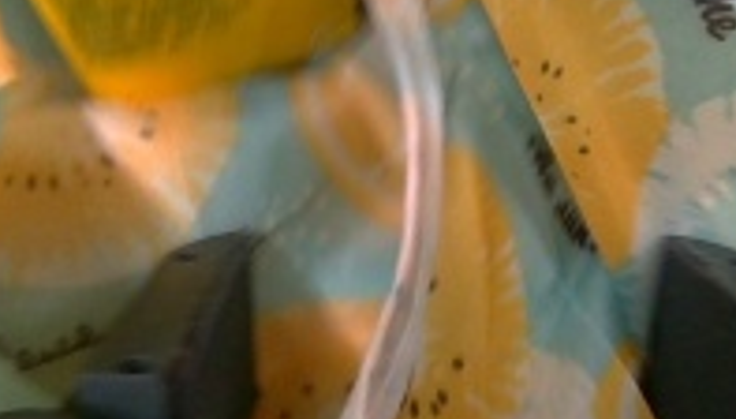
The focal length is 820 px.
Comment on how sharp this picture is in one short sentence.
The picture is blurry and low in detail.

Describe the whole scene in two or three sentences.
A close-up view shows a surface printed with yellow and orange fruit slices, dark seed marks and bits of lettering. A pale, slender strip runs down the middle, and part of a yellow object shows at the top left. Two dark gripper fingers reach in from the lower left and right edges.

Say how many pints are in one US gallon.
8 pints

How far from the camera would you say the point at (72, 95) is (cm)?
9.3 centimetres

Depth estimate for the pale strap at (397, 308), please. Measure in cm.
8.8 centimetres

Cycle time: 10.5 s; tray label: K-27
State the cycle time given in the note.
10.5 s

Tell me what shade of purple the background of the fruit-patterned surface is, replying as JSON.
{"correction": "The background of the fruit-patterned surface is not purple", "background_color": "pale blue-green"}

